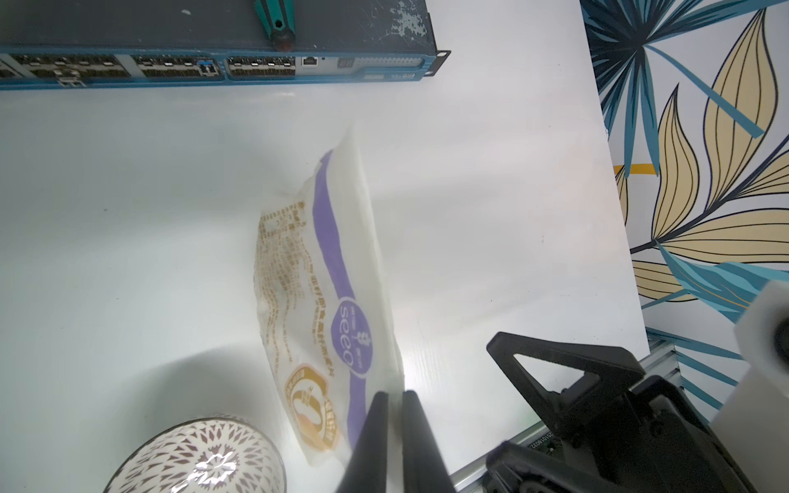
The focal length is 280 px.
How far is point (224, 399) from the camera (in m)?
0.249
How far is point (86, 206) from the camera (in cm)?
22.6
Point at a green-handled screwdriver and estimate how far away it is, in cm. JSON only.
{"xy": [272, 17], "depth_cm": 21.9}
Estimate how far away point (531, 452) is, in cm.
10.5
